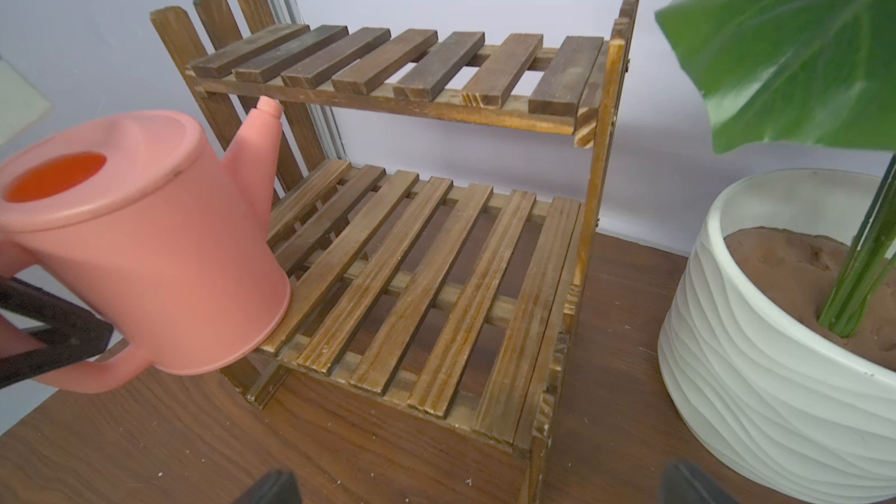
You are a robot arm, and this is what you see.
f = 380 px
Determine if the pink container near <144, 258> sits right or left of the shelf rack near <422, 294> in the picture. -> Left
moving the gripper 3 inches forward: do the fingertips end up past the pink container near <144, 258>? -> No
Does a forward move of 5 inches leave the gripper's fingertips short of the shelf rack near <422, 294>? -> Yes
